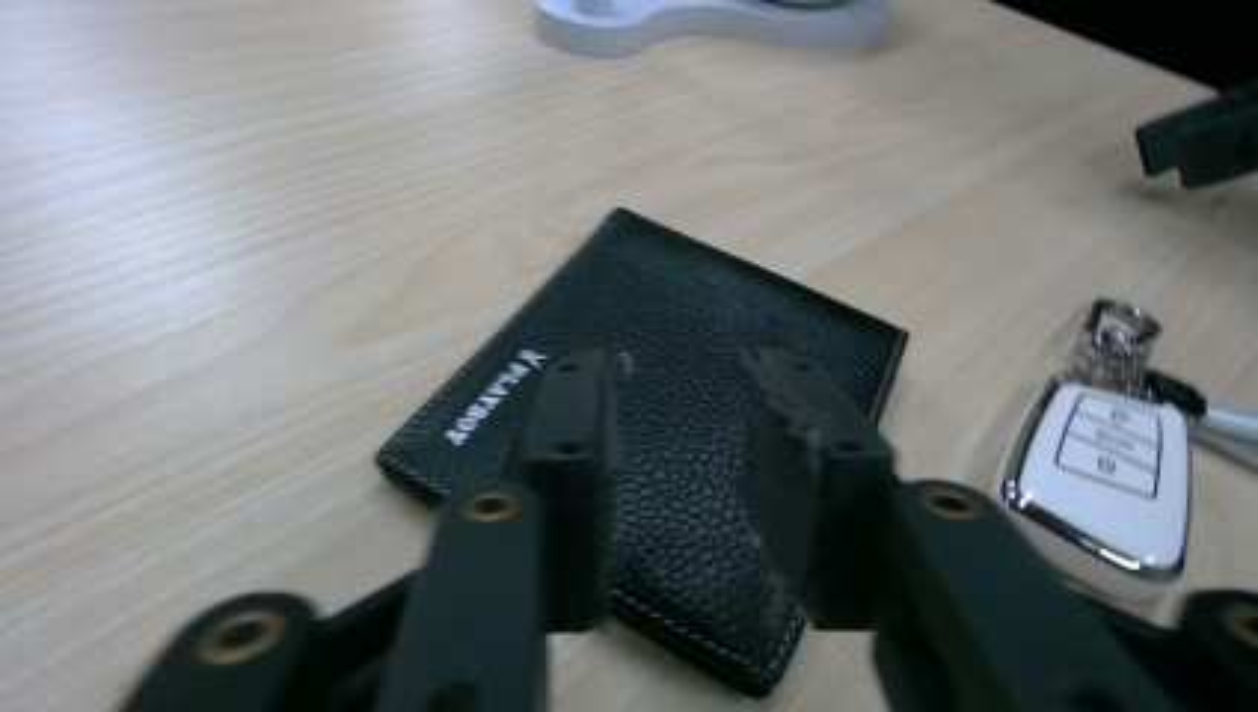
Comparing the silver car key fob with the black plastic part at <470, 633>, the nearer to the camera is the black plastic part.
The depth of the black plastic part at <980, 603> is 0.067 m.
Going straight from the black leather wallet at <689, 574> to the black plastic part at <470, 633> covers 0.076 m.
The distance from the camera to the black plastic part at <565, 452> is 0.095 m.
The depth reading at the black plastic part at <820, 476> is 0.092 m.
